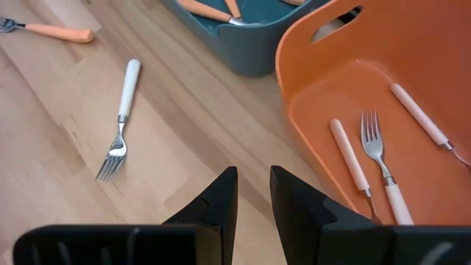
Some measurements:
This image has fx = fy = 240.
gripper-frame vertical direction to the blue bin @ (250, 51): up
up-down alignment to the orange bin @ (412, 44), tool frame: 5.5 cm up
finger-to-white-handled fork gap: 25.7 cm
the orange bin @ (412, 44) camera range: 26.1 cm
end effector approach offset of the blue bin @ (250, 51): 16.3 cm
